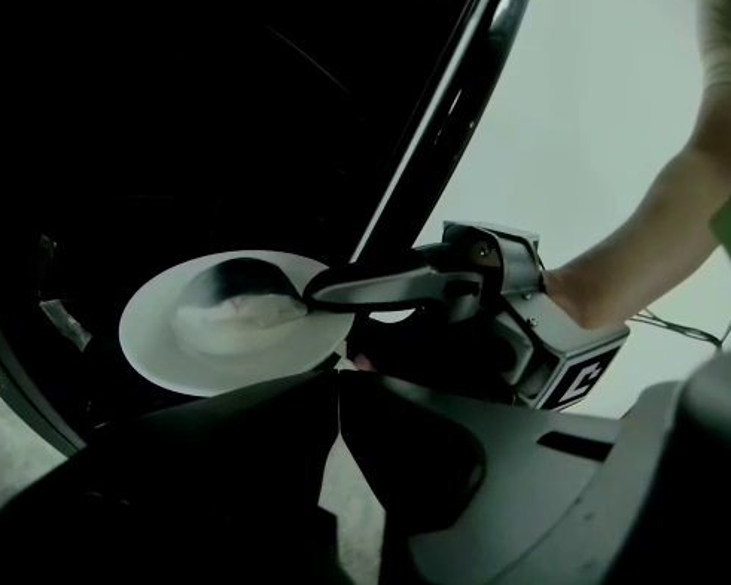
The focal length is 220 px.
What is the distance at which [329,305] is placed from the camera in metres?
0.126

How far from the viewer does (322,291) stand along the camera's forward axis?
0.124 m

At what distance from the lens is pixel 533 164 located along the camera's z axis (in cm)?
36.6

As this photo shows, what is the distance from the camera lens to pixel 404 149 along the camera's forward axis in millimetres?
232

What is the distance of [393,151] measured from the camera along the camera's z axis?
0.762 feet

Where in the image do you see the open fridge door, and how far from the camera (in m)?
(448, 125), 0.215 m

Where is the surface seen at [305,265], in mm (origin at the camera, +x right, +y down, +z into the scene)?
(-47, -21, 172)

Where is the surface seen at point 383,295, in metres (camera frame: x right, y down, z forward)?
(0.010, 0.002, 0.129)

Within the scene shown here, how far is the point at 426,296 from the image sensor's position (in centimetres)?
13.3

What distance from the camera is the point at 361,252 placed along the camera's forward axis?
0.300m

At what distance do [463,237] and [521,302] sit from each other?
0.180 feet

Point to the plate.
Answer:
(174,341)

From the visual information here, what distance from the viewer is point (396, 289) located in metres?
0.129
